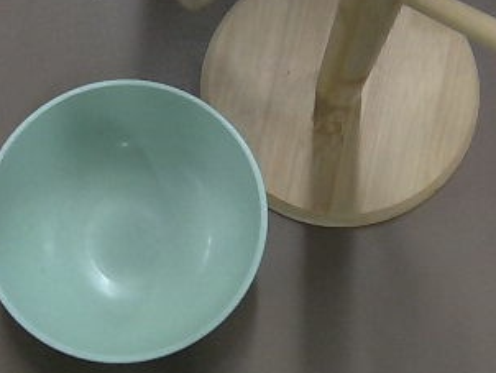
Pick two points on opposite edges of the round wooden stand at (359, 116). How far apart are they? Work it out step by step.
True size ≈ 14.8 cm
Endpoints: (217, 28), (450, 173)
Apparent size = √((450 − 217)² + (173 − 28)²) = 274 px
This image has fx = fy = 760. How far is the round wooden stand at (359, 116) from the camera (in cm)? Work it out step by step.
Distance from the camera = focal length × true size / apparent size = 760 × 14.8 / 274 = 41.1 cm
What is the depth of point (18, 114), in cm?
42.3
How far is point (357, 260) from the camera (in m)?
0.401
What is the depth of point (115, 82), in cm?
36.5
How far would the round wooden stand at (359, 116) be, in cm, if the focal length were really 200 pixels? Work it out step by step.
Distance from the camera = focal length × true size / apparent size = 200 × 14.8 / 274 = 10.8 cm
